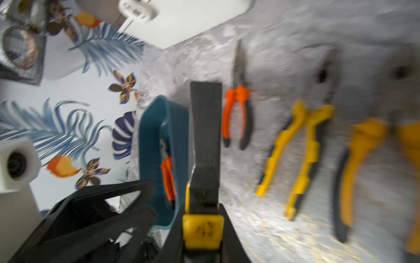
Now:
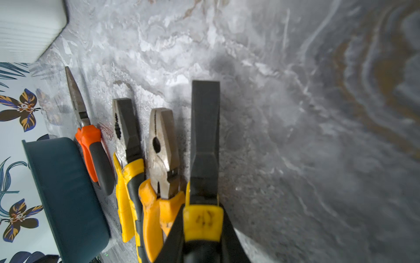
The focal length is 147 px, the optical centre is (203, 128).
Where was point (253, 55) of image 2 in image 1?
out of view
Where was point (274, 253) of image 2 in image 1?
out of view
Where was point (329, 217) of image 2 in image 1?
out of view
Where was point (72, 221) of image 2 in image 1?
[186, 173]
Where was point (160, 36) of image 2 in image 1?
out of view
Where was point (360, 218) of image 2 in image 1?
out of view
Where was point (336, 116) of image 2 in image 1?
out of view
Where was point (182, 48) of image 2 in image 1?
out of view
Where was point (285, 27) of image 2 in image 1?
out of view
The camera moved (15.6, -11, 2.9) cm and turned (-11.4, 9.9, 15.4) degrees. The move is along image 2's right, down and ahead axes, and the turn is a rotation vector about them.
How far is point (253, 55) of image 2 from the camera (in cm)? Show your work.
In image 1: out of view, so can't triangulate
Depth ≈ 6.4 cm
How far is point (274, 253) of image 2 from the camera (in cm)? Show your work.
In image 1: out of view, so can't triangulate
Depth ≈ 7.8 cm
